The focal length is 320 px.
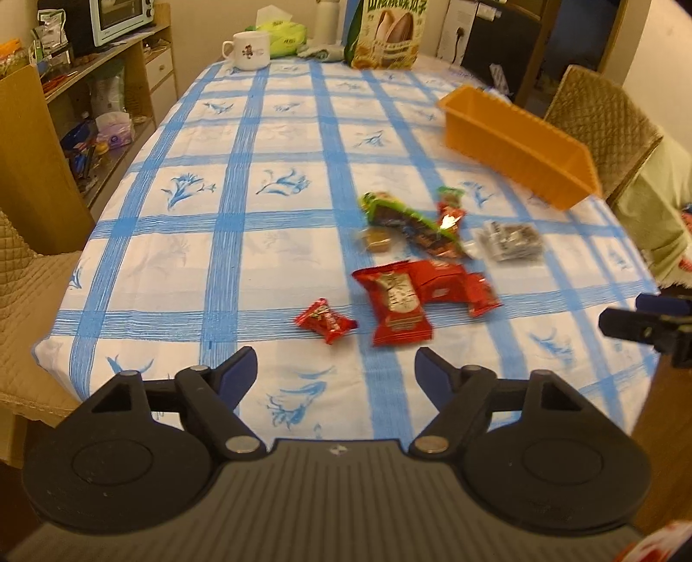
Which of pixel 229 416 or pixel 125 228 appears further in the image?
pixel 125 228

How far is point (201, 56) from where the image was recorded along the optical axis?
3.715ft

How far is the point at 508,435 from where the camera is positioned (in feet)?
0.187

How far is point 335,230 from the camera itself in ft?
1.000

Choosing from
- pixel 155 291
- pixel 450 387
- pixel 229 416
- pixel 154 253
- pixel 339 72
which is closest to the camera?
pixel 229 416

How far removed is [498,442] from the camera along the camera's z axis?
2.19 inches

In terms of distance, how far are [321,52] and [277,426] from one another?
76.1 centimetres

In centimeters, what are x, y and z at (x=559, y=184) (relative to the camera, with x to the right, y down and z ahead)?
(31.0, -12.5, 36.3)

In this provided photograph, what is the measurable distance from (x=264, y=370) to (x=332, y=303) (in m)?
0.076

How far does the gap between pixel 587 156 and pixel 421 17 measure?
496 millimetres

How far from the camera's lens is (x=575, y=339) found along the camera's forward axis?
258 mm

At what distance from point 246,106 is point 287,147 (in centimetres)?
15.7

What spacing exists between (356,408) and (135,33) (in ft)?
4.711

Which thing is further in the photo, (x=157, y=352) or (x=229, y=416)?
(x=157, y=352)

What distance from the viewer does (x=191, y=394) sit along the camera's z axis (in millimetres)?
77

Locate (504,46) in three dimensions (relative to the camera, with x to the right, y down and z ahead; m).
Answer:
(0.635, -0.863, 0.874)

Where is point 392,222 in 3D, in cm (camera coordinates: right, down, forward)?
(5.0, -4.7, 29.4)

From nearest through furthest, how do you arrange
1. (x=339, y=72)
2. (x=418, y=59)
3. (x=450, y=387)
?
1. (x=450, y=387)
2. (x=339, y=72)
3. (x=418, y=59)

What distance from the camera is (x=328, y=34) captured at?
72.8cm

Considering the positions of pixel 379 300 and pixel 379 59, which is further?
pixel 379 59

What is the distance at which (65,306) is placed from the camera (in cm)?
21.8

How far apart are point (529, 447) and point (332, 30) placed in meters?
0.984

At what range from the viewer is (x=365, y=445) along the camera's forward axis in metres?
0.060
